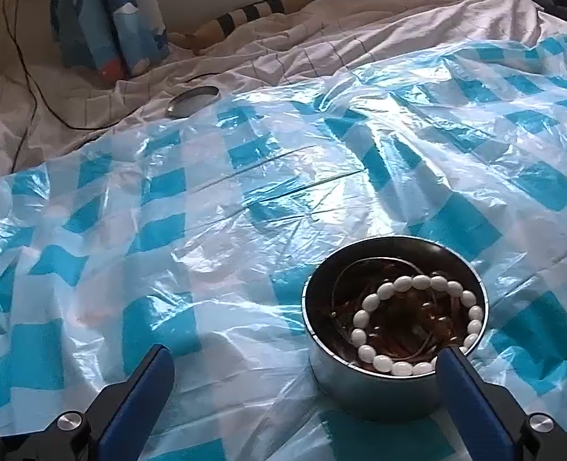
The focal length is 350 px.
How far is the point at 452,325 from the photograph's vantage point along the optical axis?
159mm

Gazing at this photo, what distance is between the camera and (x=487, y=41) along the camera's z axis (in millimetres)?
506

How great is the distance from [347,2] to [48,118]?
2.559 ft

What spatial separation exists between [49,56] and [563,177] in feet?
3.273

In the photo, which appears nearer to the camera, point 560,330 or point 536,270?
point 560,330

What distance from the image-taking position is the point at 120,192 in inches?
15.58

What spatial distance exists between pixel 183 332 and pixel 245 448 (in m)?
0.083

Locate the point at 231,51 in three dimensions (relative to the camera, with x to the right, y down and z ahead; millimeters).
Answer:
(-118, -396, 710)

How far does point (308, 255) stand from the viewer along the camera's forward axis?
0.262 m

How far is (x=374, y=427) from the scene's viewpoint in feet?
0.518

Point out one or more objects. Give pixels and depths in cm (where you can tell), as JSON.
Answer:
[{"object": "blue-and-white checkered plastic sheet", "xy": [168, 246], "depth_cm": 27.7}, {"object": "small round metal lid", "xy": [193, 100], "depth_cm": 59.4}, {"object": "round metal tin", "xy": [365, 395], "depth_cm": 14.8}, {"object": "black cable", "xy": [30, 90]}, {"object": "white bead bracelet", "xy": [419, 283]}]

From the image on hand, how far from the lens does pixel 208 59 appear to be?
2.242 feet

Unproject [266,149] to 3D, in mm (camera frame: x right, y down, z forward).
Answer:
(-19, -92, 396)

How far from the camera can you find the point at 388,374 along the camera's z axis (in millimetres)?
154

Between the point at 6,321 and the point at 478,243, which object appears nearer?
the point at 478,243

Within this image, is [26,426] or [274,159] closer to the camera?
[26,426]

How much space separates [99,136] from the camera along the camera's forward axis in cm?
58.7

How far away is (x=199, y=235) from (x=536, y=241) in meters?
0.258
